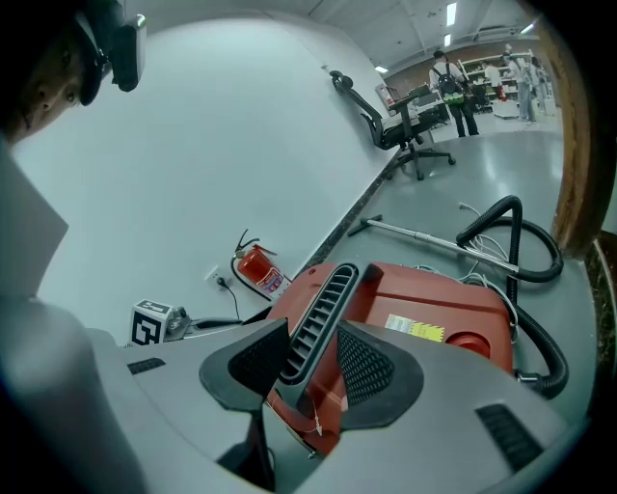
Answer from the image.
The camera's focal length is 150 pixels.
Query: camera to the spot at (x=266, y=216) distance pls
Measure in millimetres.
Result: 704 millimetres
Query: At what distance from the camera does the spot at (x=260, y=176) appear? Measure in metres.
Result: 0.665 metres
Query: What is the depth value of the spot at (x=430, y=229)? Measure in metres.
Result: 0.607 metres
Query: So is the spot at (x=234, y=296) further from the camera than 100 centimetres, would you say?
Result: No
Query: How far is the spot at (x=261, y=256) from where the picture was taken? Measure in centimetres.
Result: 58.4 centimetres
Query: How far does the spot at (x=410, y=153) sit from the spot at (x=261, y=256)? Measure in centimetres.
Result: 150.3 centimetres
